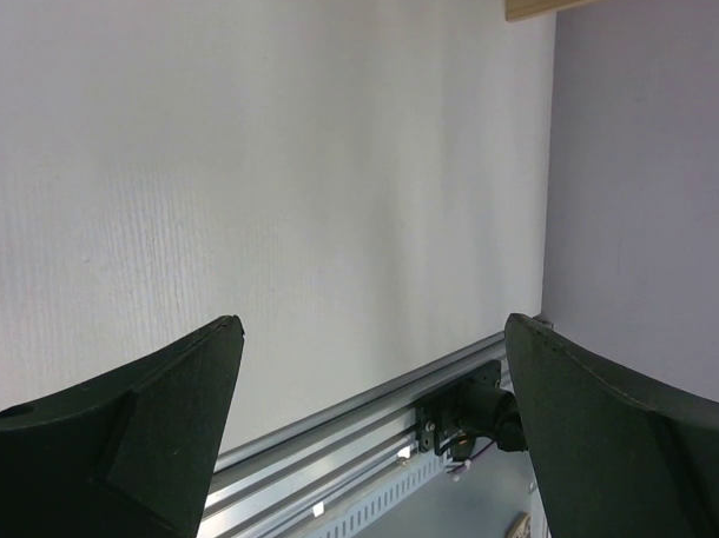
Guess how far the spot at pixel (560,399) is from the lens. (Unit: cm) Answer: About 10 centimetres
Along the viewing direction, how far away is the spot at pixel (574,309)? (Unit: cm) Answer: About 81 centimetres
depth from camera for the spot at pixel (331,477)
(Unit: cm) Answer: About 47 centimetres
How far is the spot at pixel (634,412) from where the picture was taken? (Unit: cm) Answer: About 7 centimetres
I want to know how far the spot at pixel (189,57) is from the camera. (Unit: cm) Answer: About 32 centimetres
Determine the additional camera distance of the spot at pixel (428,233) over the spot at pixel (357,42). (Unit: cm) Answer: About 11 centimetres
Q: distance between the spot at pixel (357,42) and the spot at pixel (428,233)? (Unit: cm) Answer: About 22 centimetres
